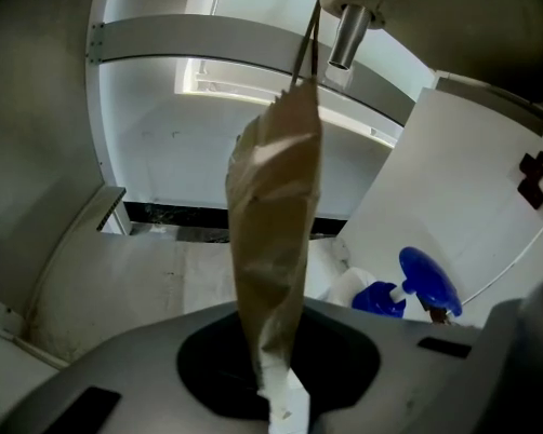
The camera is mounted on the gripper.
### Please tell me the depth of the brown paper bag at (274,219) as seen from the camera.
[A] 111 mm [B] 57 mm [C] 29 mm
B

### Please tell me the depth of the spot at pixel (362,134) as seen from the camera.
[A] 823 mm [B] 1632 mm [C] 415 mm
C

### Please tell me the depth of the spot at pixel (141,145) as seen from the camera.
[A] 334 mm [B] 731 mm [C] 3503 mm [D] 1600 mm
A

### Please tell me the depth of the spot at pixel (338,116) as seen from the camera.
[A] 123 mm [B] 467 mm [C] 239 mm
B

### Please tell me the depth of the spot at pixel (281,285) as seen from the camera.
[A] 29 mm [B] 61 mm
B

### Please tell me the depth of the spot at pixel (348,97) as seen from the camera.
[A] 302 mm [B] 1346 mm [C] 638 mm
A

